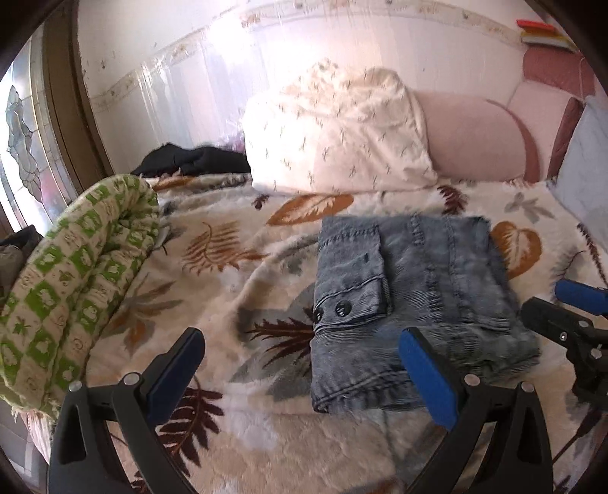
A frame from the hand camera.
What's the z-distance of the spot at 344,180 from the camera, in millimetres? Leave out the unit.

406

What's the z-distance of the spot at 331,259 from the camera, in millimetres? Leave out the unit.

234

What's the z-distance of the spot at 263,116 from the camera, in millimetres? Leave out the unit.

430

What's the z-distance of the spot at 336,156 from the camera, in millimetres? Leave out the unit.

391

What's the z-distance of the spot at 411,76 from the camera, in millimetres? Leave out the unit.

522

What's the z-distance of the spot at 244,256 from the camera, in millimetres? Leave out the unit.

320

